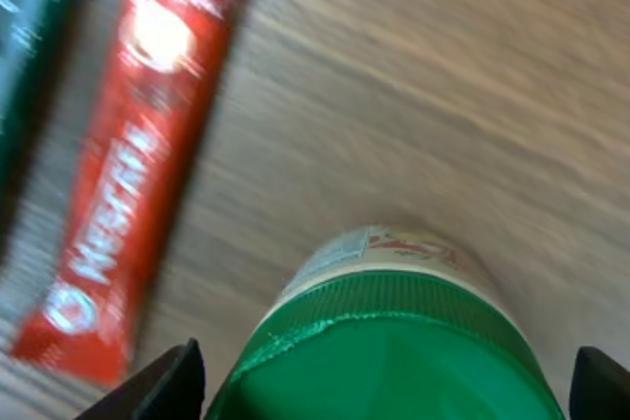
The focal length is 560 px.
Query: whats the distance to the green-lidded round container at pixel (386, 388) from the gripper fingers
[mm]
Result: I'd put it at 14 mm.
